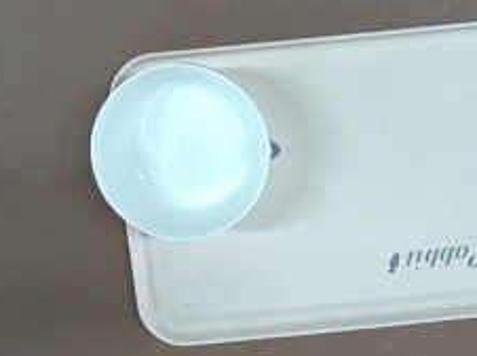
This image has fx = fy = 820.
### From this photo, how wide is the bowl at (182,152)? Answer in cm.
roughly 12.0 centimetres

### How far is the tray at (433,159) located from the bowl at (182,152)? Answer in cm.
roughly 18.4 centimetres

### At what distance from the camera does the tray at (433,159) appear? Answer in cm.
roughly 60.6 centimetres

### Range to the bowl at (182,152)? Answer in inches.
roughly 23.1 inches

